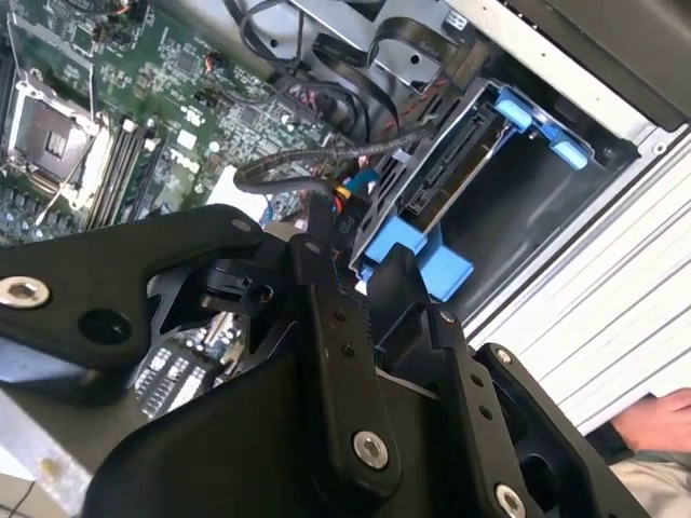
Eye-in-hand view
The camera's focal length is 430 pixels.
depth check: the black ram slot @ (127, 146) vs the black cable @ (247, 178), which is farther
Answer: black ram slot
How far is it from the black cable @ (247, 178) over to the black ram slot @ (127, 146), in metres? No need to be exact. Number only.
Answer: 0.21
